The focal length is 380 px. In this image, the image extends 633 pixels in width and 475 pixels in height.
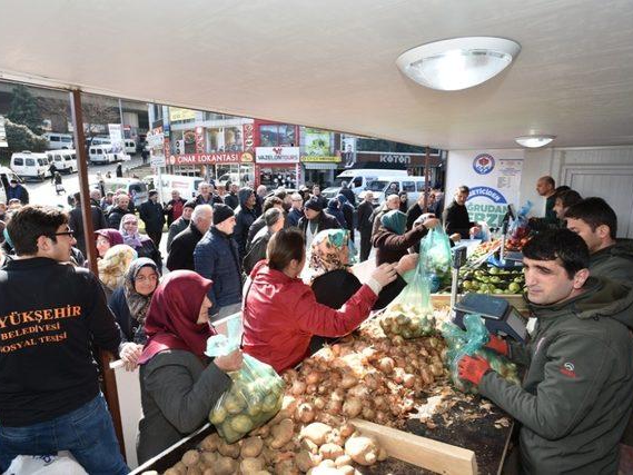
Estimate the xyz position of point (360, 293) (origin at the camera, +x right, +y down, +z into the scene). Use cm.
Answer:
(27, 34, 234)

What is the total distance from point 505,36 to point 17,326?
9.18 ft

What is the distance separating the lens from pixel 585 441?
1.70 meters

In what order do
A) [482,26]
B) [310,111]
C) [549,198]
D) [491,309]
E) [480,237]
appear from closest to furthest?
[482,26], [491,309], [310,111], [549,198], [480,237]

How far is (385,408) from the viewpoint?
1930mm

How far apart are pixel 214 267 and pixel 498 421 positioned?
3306mm

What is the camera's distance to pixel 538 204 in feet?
29.0

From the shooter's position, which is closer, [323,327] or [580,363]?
[580,363]

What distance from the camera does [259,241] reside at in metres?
4.78

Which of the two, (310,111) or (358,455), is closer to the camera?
(358,455)

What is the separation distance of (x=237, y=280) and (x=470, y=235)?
501 centimetres

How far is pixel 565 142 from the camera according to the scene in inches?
278

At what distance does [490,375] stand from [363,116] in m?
2.95

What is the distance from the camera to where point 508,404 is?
1.76m

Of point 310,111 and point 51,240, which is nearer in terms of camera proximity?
point 51,240

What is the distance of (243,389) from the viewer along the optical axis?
1.64m

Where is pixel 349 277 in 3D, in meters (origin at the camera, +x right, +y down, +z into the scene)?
(0.25, 0.31, 2.91)

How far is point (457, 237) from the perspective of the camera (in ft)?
19.3

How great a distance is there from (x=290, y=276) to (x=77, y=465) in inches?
54.2

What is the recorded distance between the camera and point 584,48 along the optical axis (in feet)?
5.88

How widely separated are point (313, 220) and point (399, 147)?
3253cm

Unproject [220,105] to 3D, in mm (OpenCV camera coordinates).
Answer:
(-862, -1190, 3374)

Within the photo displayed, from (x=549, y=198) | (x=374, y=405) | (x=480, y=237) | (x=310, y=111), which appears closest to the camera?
(x=374, y=405)
